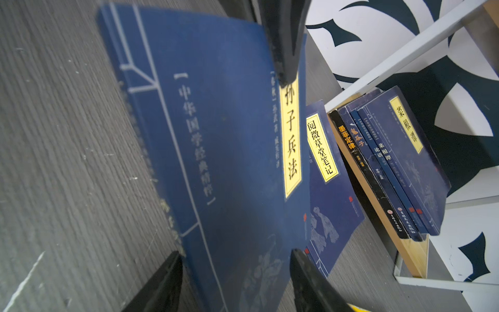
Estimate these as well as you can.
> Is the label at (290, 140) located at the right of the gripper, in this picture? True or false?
true
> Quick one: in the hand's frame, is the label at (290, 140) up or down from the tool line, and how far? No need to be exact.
Move the gripper 0.04 m up.
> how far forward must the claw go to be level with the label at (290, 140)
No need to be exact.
The label at (290, 140): 0.05 m.
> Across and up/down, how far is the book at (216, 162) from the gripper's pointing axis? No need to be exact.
The gripper should go 0.01 m left and 0.05 m up.
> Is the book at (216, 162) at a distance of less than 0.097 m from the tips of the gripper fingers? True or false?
true
